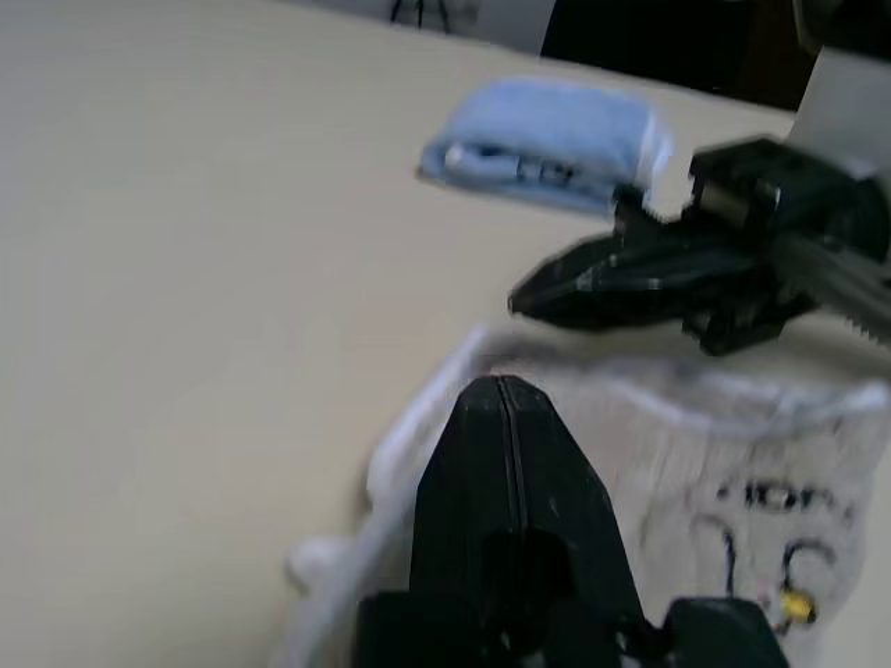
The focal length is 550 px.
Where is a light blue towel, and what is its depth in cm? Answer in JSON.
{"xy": [539, 139], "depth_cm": 35.2}
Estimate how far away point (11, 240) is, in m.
0.304
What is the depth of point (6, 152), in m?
0.380
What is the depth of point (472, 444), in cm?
9.1
